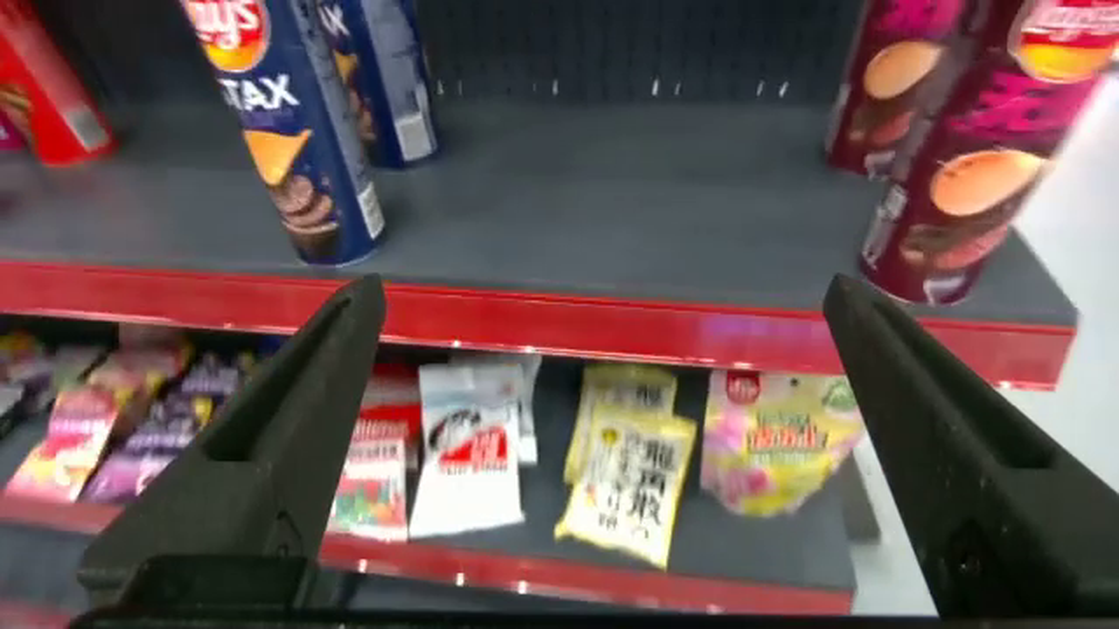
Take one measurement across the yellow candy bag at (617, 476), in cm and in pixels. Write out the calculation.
Actual size ≈ 11.9 cm
Opposite edges: (584, 467), (679, 495)
Size in the image = √((679 - 584)² + (495 - 467)²) = 99 px
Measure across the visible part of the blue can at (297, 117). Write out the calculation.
Actual size ≈ 6.1 cm
Opposite edges: (245, 141), (345, 96)
Size in the image = √((345 - 245)² + (141 - 96)²) = 110 px
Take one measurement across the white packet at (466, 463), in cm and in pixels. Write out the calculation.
Actual size ≈ 21.3 cm
Opposite edges: (466, 367), (466, 530)
Size in the image = 530 - 367 = 163 px
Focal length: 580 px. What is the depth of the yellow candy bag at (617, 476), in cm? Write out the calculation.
Depth = focal length · actual size / size in the image = 580 · 11.9 / 99 = 69.7 cm
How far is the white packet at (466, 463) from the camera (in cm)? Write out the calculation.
Depth = focal length · actual size / size in the image = 580 · 21.3 / 163 = 75.8 cm
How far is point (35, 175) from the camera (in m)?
0.531
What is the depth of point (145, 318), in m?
0.419
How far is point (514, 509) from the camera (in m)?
0.701
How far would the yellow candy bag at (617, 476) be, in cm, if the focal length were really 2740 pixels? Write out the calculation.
Depth = focal length · actual size / size in the image = 2740 · 11.9 / 99 = 329.4 cm
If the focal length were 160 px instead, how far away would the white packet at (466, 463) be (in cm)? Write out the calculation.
Depth = focal length · actual size / size in the image = 160 · 21.3 / 163 = 20.9 cm
